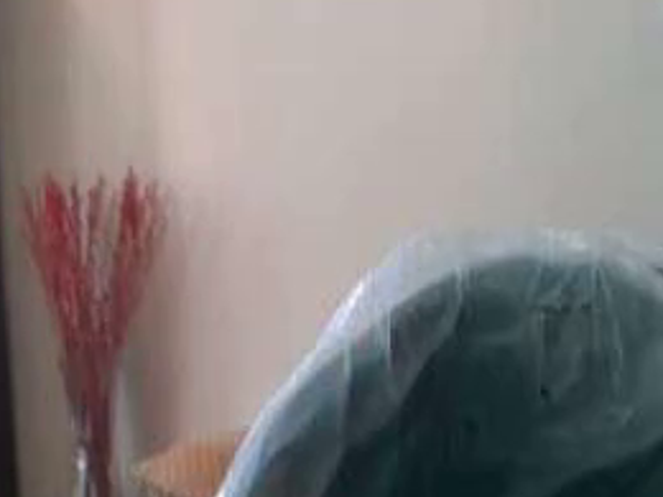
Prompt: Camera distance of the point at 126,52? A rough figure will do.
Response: 8 feet

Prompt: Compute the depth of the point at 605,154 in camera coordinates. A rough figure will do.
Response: 7 feet

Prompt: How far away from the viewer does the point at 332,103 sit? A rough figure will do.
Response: 8 feet

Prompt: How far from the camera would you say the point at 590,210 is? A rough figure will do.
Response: 7 feet

